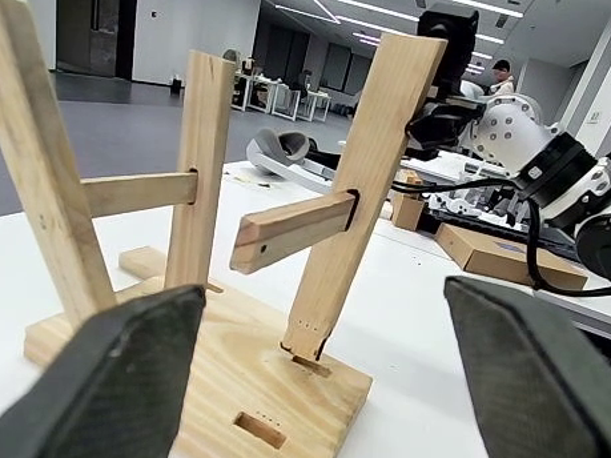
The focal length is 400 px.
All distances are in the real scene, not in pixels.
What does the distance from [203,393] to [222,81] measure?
0.758 feet

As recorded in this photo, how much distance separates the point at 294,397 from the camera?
292 mm

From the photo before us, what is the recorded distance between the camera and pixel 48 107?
21.1 centimetres

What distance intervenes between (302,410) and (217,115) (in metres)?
0.232

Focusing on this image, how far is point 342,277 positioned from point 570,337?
0.236 meters

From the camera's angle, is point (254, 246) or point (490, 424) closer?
point (490, 424)

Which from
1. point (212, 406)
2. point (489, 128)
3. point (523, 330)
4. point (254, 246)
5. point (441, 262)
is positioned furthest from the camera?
point (441, 262)

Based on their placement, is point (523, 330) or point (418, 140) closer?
point (523, 330)

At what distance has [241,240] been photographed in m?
0.196

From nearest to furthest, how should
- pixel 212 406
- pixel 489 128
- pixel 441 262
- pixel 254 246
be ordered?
pixel 254 246 < pixel 212 406 < pixel 489 128 < pixel 441 262

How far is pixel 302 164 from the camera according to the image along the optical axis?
1.038 meters

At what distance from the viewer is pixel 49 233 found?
0.770 ft

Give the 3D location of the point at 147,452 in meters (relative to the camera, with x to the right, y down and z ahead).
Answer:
(-0.028, 0.039, 0.067)

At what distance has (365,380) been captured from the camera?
0.334m

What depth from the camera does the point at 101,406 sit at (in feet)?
0.181

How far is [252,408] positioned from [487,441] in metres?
0.226

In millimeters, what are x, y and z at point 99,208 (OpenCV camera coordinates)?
(-129, -12, 254)

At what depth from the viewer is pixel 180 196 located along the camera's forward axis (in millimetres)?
318

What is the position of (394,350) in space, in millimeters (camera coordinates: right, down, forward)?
(99, 134, 431)

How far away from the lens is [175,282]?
1.159 feet

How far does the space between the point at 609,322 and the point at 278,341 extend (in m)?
0.603

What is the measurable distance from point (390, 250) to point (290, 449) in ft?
1.819

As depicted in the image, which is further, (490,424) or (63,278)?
(63,278)
